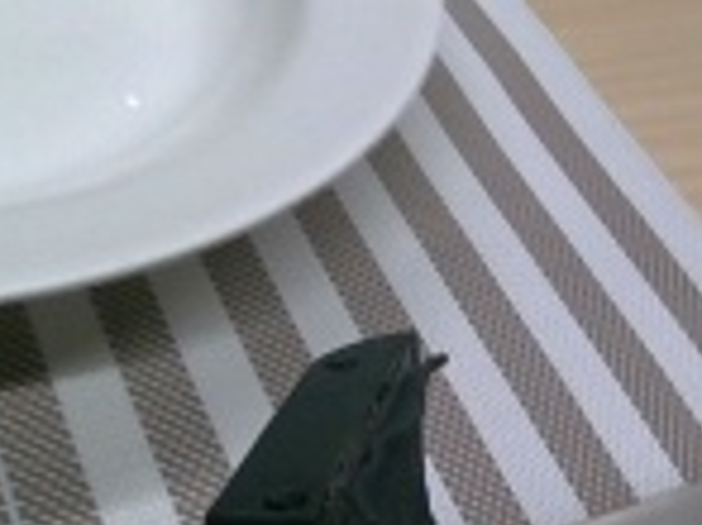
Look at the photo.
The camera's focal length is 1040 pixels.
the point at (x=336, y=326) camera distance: 0.214m
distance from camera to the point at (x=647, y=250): 0.239m
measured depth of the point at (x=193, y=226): 0.182m
